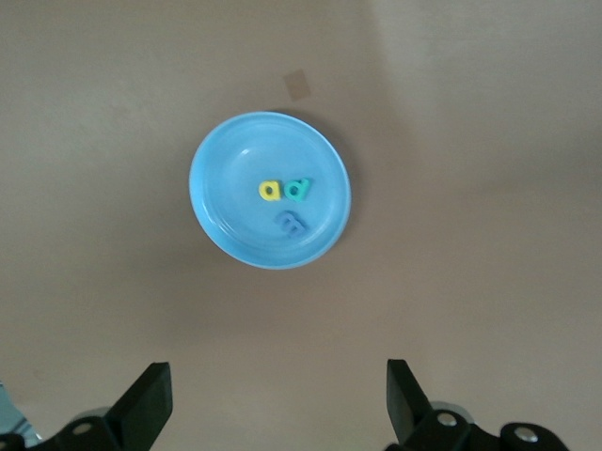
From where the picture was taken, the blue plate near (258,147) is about 44.1 cm away.
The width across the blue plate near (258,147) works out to 19.9 cm.
